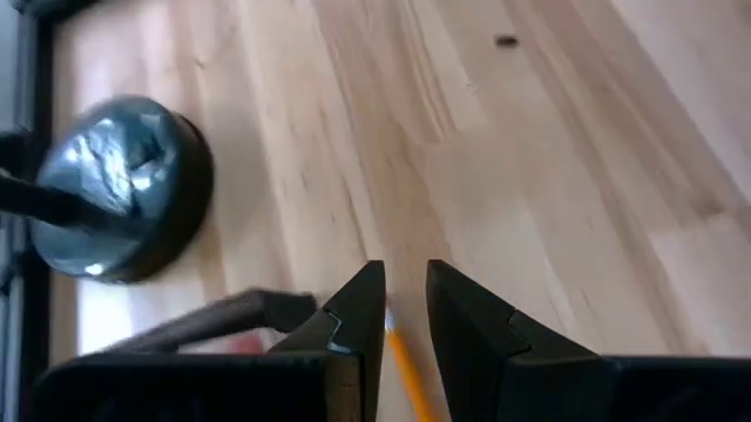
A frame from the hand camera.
wrist view, fingers at the short orange length at (410,374), up or down? Down, toward the short orange length at (410,374).
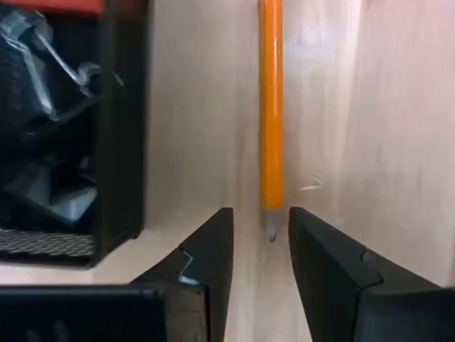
wrist view, fingers at the pencil at (271,107), up or down? Up, toward the pencil at (271,107).
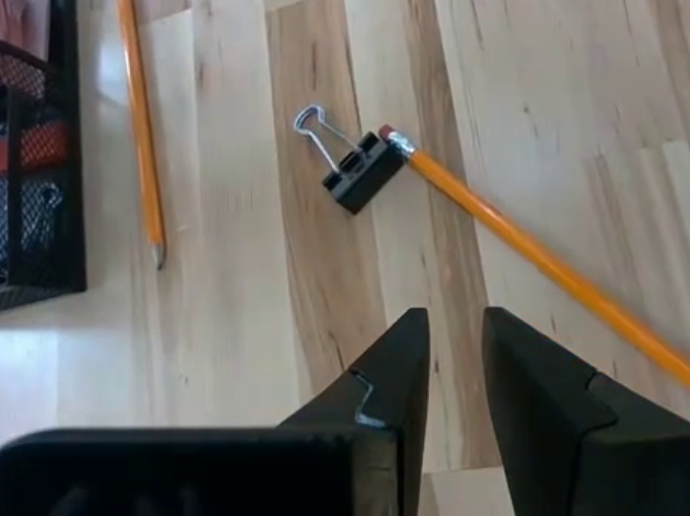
wrist view, fingers at the black binder clip at (349,163), up or down? Up, toward the black binder clip at (349,163).
